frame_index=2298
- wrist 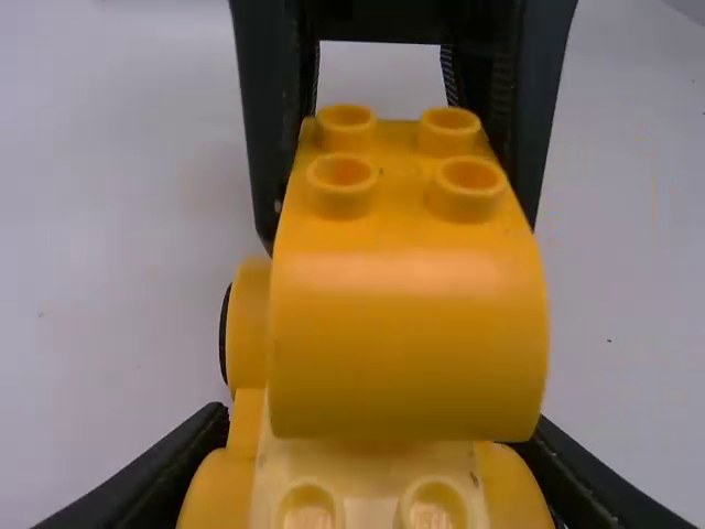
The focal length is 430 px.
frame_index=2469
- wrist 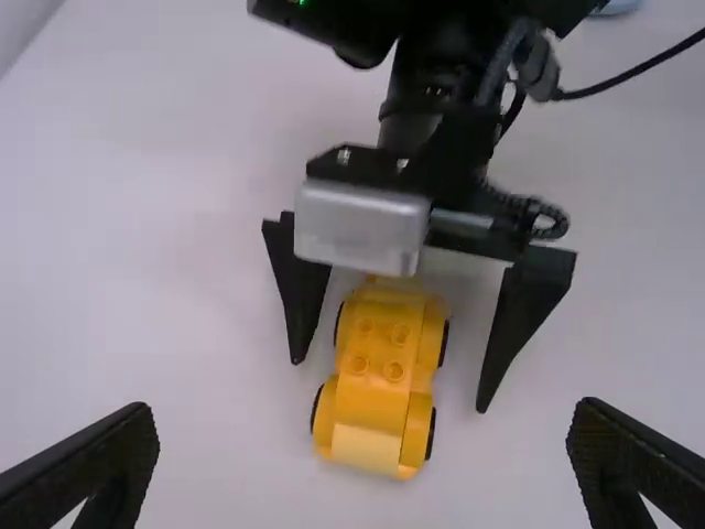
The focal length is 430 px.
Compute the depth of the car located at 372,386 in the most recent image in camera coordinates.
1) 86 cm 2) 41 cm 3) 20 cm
3
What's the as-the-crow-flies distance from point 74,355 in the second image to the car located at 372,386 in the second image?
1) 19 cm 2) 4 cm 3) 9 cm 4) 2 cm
1
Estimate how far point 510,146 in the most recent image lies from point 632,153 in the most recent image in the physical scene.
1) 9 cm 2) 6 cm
1
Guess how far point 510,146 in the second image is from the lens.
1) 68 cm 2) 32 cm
2
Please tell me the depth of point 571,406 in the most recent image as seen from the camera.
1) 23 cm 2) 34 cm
1
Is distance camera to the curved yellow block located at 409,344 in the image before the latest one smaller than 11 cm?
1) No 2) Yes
2
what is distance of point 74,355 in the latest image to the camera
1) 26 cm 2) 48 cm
1
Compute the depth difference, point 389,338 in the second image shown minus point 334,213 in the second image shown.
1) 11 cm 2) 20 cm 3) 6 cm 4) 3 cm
3
